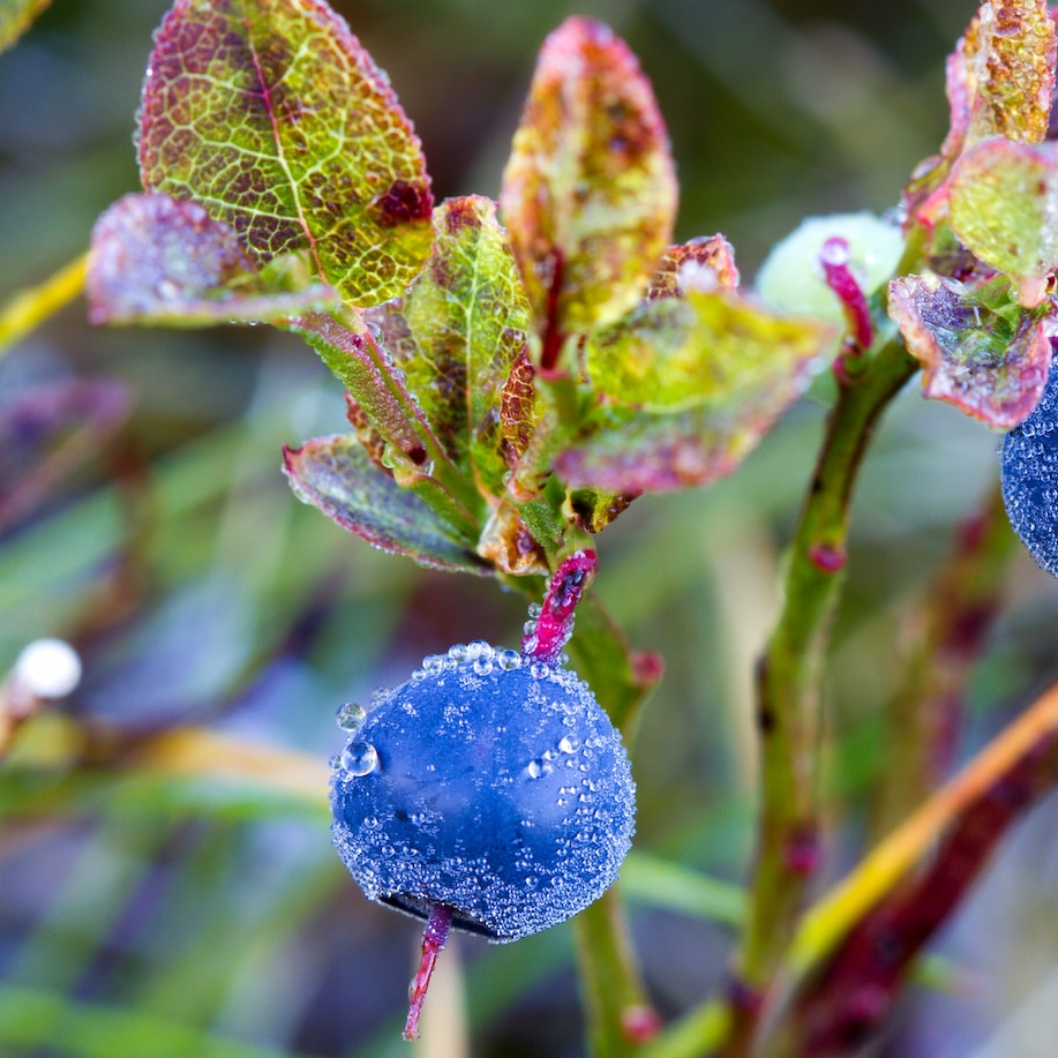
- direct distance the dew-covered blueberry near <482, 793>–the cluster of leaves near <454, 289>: 1.4 centimetres
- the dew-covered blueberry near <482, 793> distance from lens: 5.6 centimetres
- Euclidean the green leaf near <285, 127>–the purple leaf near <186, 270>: 0.5 centimetres
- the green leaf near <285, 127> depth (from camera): 6.0 centimetres
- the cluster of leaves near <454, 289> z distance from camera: 5.9 centimetres
